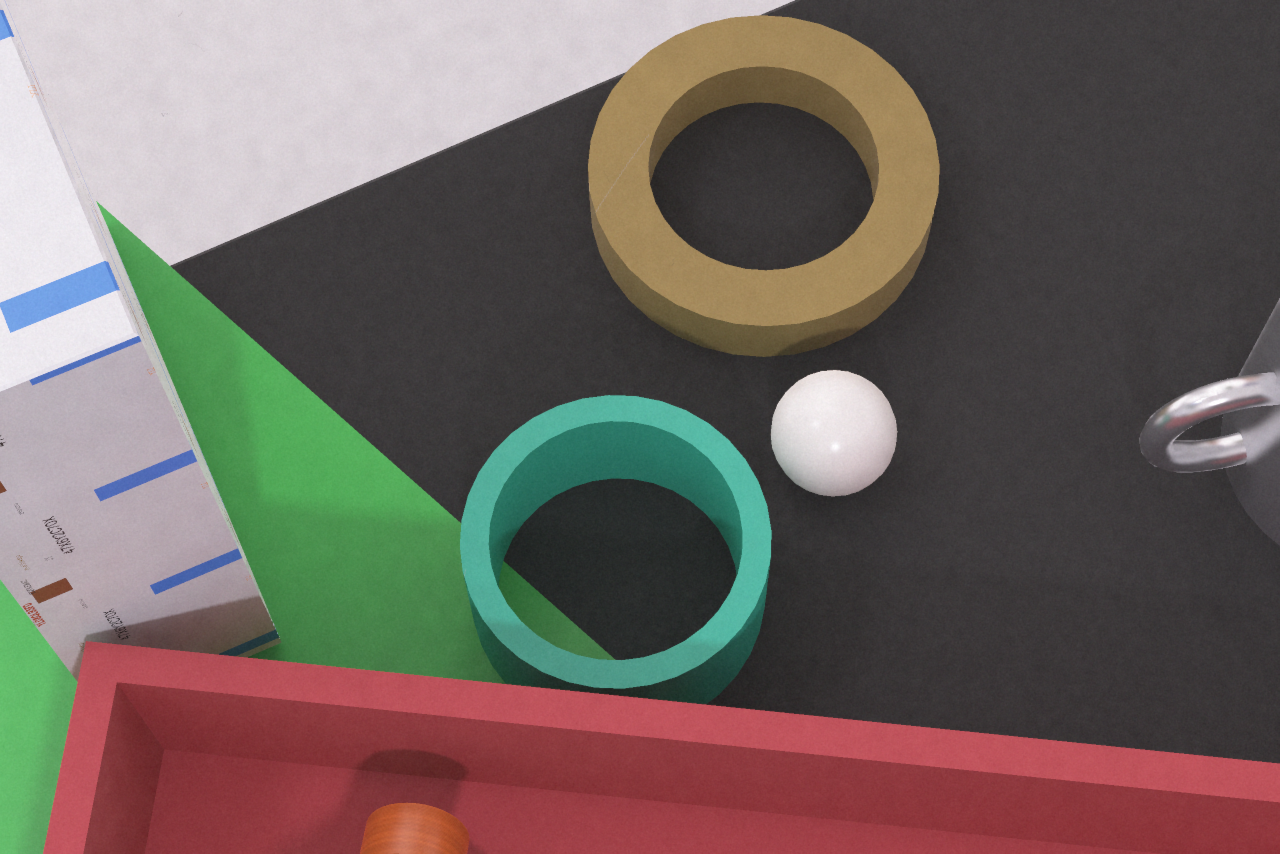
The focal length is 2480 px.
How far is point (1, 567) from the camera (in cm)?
64.3
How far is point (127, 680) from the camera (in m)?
0.70
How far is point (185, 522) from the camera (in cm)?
66.8
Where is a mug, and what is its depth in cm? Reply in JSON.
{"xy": [1240, 431], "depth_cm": 77.9}
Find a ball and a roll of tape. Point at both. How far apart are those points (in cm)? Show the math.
Ball: at (833, 433), depth ~ 76.5 cm
Roll of tape: at (790, 78), depth ~ 83.6 cm
Offset in the image plane ~ 12.0 cm
Depth offset = 83.6 - 76.5 = 7.1 cm
Straight-line distance = sqrt(offset in the image plane**2 + depth offset**2) = sqrt(12.0**2 + 7.1**2) = 13.9 cm
